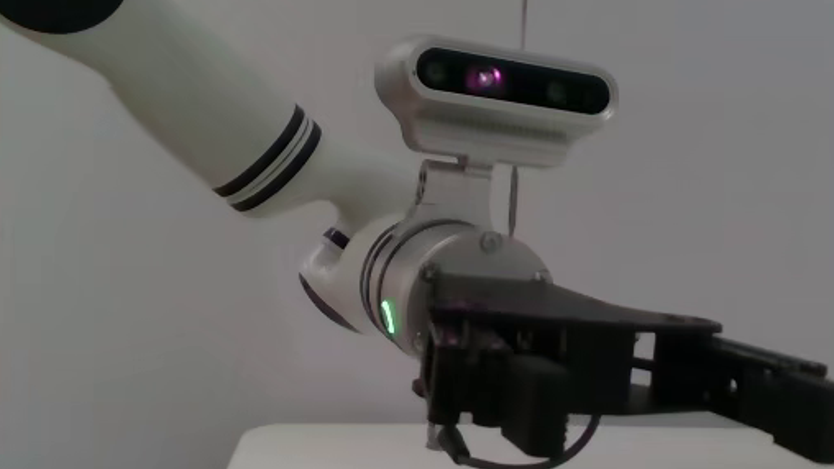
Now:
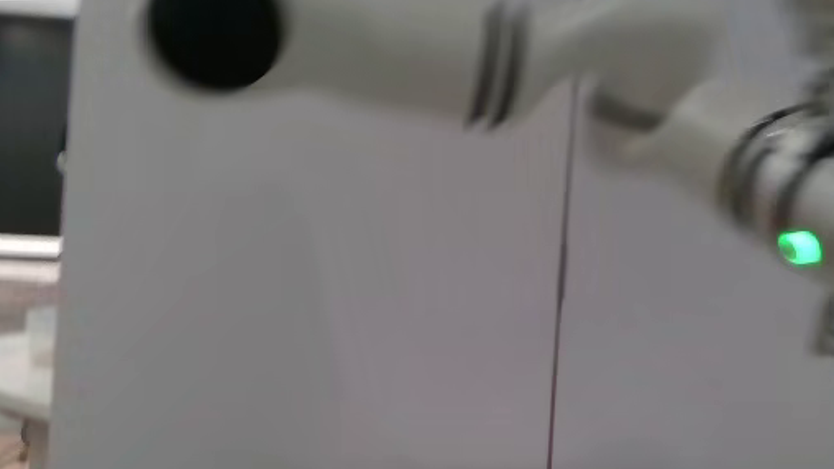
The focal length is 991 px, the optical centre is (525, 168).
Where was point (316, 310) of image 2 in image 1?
[254, 252]
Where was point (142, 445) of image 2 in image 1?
[78, 389]
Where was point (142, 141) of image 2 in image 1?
[64, 78]
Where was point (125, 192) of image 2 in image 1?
[49, 131]
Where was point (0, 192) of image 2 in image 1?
out of view
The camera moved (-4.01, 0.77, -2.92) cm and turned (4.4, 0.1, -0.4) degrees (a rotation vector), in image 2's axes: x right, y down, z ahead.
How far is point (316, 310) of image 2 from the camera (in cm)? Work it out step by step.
In image 1: (254, 252)
Lens distortion: small
Corrected for the turn = (254, 252) rotated by (-4.4, -0.1, 0.4) degrees = (249, 327)
Parallax in x = 249 - 316 = -67 px
Pixels from centre = 249 - 525 = -276 px
Depth = (focal length * move right - pixels from centre * move ahead) / parallax = (991 * (-4.01) - (-276) * (-2.92)) / (-67) = (-3973.91 - 805.92) / (-67) = -4779.83 / (-67) = 71.3 cm
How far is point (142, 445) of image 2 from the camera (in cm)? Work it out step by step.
In image 1: (78, 389)
Lens distortion: small
Corrected for the turn = (78, 389) rotated by (-4.4, -0.1, 0.4) degrees = (65, 467)
Parallax in x = 65 - 142 = -77 px
Pixels from centre = 65 - 525 = -460 px
Depth = (focal length * move right - pixels from centre * move ahead) / parallax = (991 * (-4.01) - (-460) * (-2.92)) / (-77) = (-3973.91 - 1343.2) / (-77) = -5317.11 / (-77) = 69.1 cm
